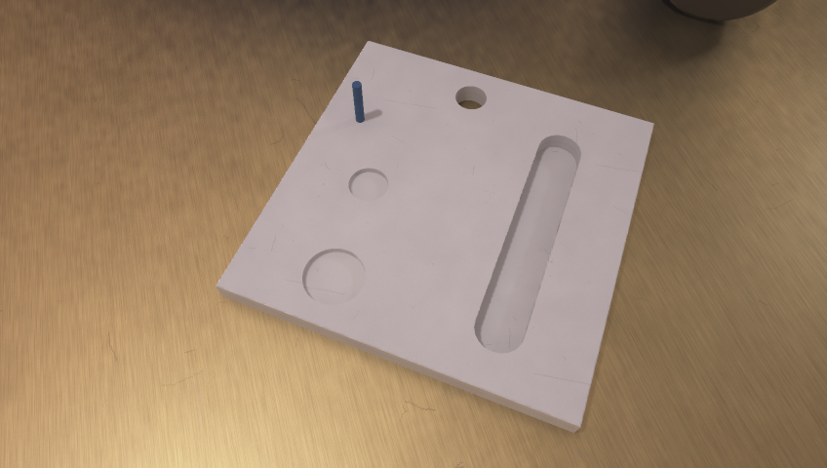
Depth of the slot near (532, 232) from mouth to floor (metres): 0.01
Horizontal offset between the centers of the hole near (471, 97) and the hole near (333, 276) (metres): 0.13
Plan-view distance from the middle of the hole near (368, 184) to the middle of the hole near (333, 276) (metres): 0.05
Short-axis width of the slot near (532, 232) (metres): 0.02
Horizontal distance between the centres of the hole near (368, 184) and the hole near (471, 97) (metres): 0.08
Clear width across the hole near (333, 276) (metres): 0.03
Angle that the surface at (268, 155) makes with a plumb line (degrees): 90
